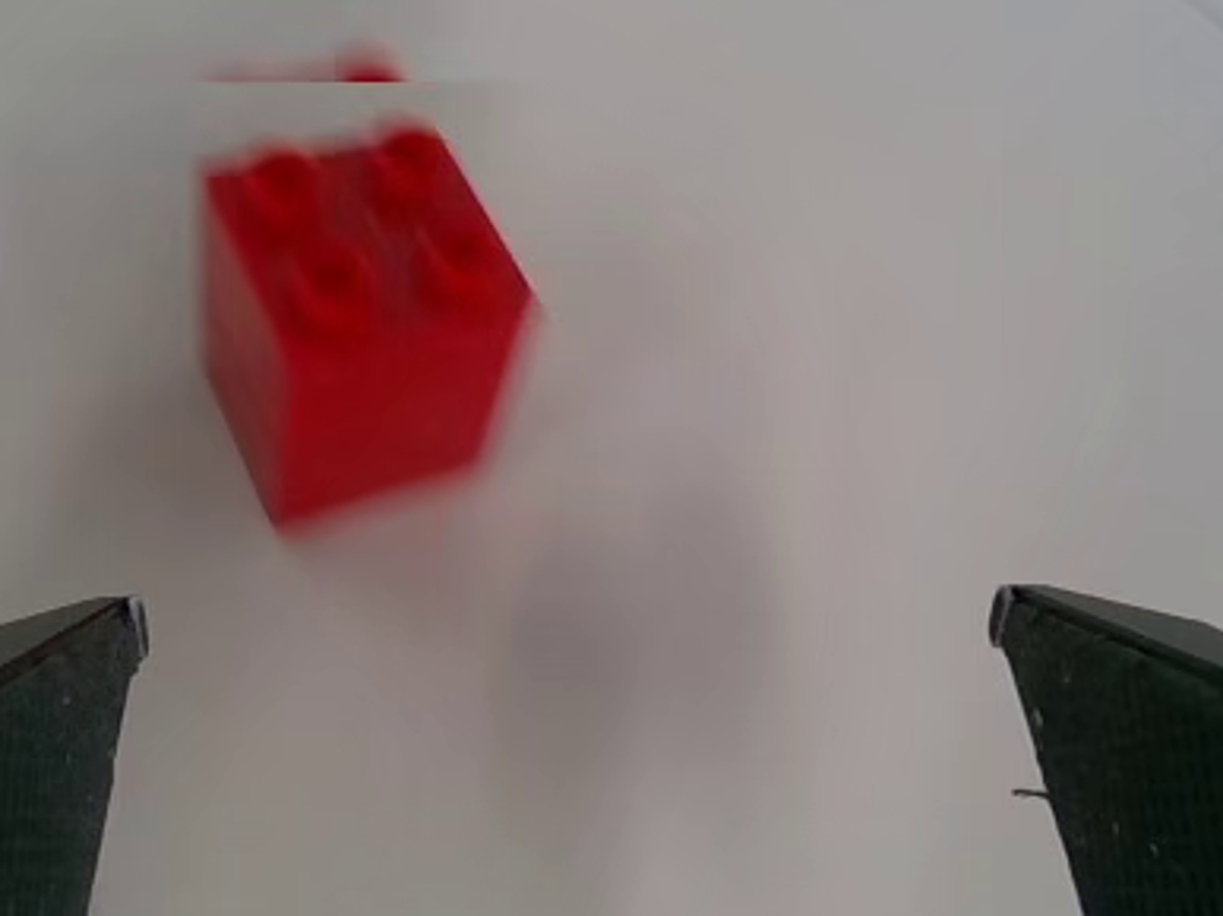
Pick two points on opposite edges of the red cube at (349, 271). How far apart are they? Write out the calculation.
Physical size ≈ 4.4 cm
Edge pixels: (311, 148), (415, 483)
Size in the image = √((415 - 311)² + (483 - 148)²) = 351 px
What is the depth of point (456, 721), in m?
0.15
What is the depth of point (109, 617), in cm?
9.5
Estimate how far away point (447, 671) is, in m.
0.15
